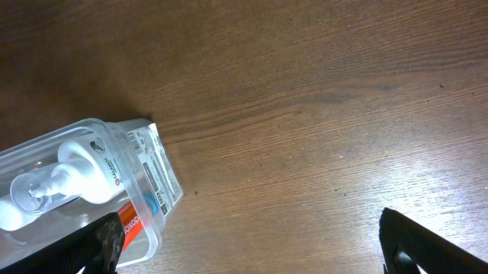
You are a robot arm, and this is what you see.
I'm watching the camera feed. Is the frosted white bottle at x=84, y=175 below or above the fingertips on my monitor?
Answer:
above
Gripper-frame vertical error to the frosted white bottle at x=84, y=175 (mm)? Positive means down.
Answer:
37
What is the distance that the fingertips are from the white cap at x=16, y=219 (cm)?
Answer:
21.5
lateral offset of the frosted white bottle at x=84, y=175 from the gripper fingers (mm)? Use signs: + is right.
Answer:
-124
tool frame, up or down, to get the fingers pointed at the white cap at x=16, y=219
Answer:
down
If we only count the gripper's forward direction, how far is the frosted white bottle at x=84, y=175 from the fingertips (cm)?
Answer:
8.9
